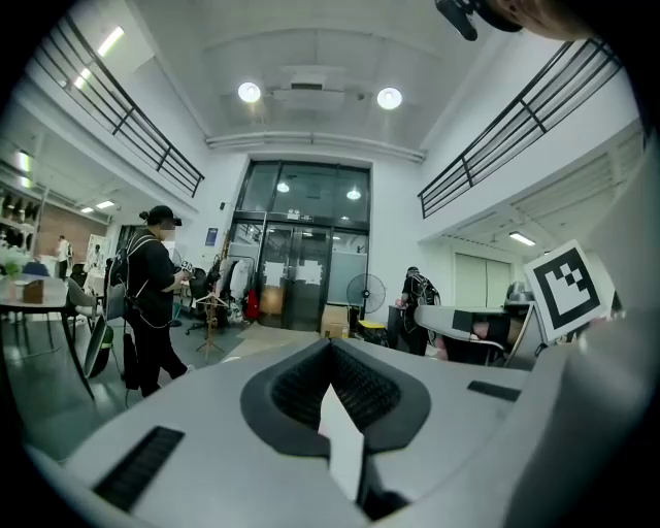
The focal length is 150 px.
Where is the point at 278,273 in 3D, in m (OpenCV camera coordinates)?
(-1.245, 0.316, 3.805)

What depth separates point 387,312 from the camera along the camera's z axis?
11.558 ft

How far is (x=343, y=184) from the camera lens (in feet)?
14.316

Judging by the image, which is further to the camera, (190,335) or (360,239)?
(360,239)

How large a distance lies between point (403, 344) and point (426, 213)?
3.292 meters

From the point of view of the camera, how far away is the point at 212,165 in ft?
12.451

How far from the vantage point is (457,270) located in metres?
3.873

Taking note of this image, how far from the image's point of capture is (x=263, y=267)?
12.472 ft

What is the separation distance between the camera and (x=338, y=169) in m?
4.424

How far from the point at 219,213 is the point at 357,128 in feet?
15.203

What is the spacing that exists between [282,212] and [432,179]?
415.2 cm

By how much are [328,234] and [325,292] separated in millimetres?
1472

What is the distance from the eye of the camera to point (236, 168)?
384.5 cm

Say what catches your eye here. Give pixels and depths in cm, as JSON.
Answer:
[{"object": "pedestal fan", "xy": [365, 293], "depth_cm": 323.4}]

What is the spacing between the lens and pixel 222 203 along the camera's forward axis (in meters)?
3.616

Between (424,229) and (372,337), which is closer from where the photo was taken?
(372,337)

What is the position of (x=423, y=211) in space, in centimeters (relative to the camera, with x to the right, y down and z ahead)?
(256.8, -134.3, 379.3)
